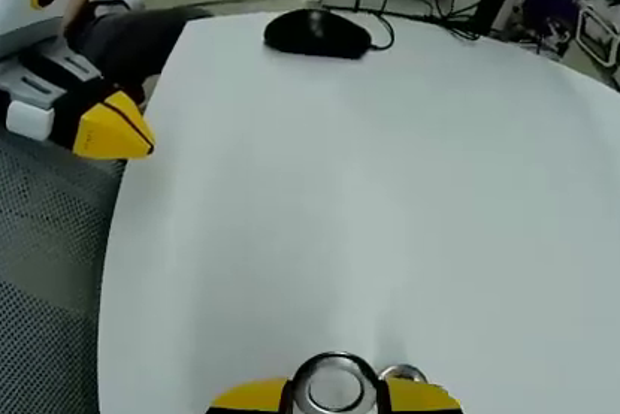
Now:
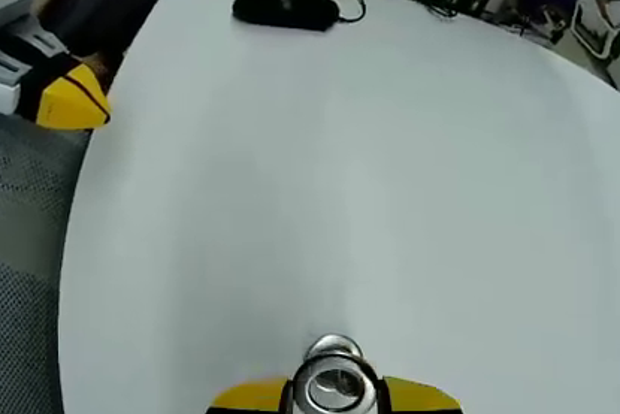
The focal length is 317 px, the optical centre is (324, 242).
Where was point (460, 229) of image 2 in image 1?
[505, 250]
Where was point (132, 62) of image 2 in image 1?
[164, 92]
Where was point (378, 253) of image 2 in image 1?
[431, 279]
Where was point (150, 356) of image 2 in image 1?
[201, 392]
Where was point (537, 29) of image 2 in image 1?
[543, 42]
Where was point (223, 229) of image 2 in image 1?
[276, 261]
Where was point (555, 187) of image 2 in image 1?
[585, 202]
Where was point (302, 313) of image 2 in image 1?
[361, 342]
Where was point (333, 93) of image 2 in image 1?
[374, 121]
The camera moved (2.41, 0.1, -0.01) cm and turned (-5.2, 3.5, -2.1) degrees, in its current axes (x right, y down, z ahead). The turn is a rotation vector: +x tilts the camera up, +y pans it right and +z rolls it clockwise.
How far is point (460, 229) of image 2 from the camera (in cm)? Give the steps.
In image 1: (505, 250)
Lens distortion: too large to triangulate
Estimated depth ≈ 23.7 cm
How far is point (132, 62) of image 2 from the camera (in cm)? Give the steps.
In image 1: (164, 92)
Lens distortion: too large to triangulate
Estimated depth ≈ 24.3 cm
